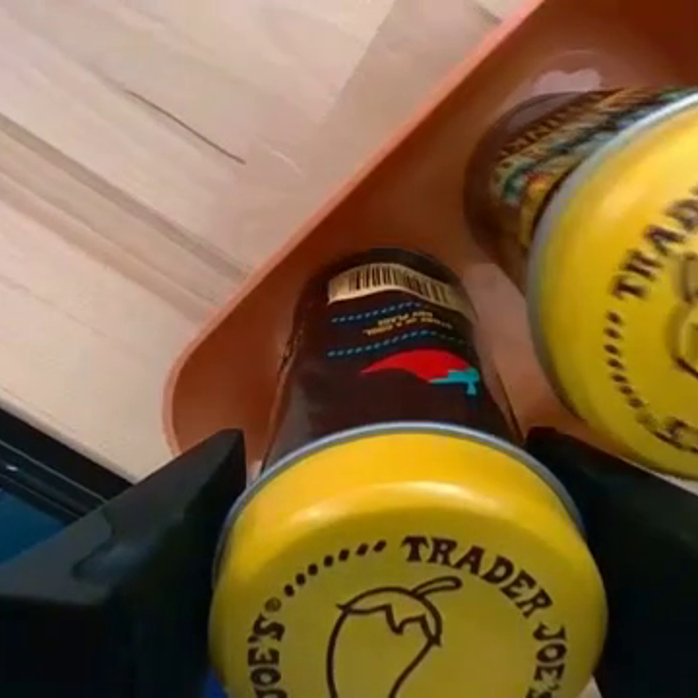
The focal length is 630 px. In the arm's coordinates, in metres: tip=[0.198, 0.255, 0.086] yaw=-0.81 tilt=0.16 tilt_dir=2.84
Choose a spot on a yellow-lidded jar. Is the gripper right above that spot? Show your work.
Yellow-lidded jar: pixel (408, 563)
Spot straight below the gripper: (394, 455)
Gap right in the picture ≈ 0.004 m
Gap up in the picture ≈ 0.011 m (measured parallel to the ground, though from here the point appears below the landing spot)
Picture right, in the arm's axes = (cos(yaw), sin(yaw)) = (cos(-0.81), sin(-0.81)) = (0.689, -0.724)
Picture up, in the arm's axes = (-sin(yaw), cos(yaw)) = (0.724, 0.689)
Move = gap right * picture right + gap up * picture up = 0.004 * (0.689, -0.724) + 0.011 * (0.724, 0.689) = (0.011, 0.005) m
New position = tip + move = (0.198, 0.255) + (0.011, 0.005) = (0.209, 0.260) m
Length of the move = sqrt(0.011^2 + 0.005^2) = 0.012 m
Lined up (within 0.02 m)? 0.012 < 0.02, so yes
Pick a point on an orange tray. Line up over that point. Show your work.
Orange tray: pixel (359, 196)
Spot straight below the gripper: (394, 455)
Gap right in the picture ≈ -0.016 m
Gap up in the picture ≈ 0.027 m
Picture right, in the arm's axes = (cos(yaw), sin(yaw)) = (cos(-0.81), sin(-0.81)) = (0.689, -0.724)
Picture up, in the arm's axes = (-sin(yaw), cos(yaw)) = (0.724, 0.689)
Move = gap right * picture right + gap up * picture up = -0.016 * (0.689, -0.724) + 0.027 * (0.724, 0.689) = (0.009, 0.030) m
New position = tip + move = (0.198, 0.255) + (0.009, 0.030) = (0.207, 0.285) m
Length of the move = sqrt(0.009^2 + 0.030^2) = 0.031 m
Lined up to begin with (within 0.02 m)? 0.031 >= 0.02, so no
